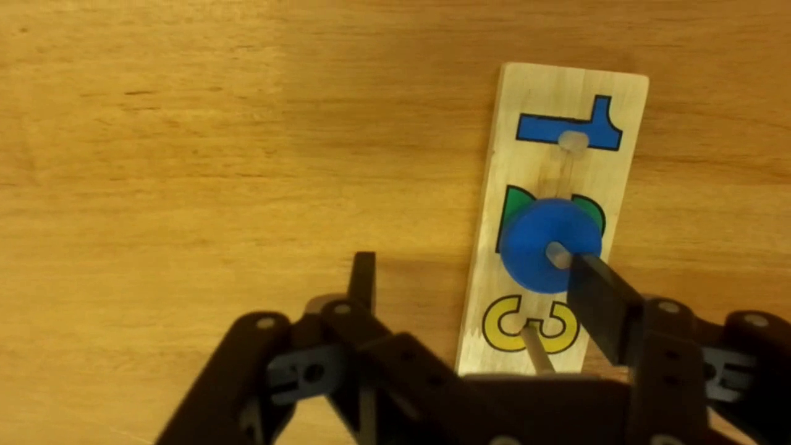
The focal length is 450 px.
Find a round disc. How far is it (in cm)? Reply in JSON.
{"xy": [525, 238], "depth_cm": 17.9}
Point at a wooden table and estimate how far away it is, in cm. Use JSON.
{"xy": [185, 185], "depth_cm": 19.5}
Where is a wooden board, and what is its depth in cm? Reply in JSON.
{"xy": [525, 164], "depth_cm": 18.3}
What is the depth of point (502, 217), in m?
0.189
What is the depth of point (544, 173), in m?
0.184
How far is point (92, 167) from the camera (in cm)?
19.4
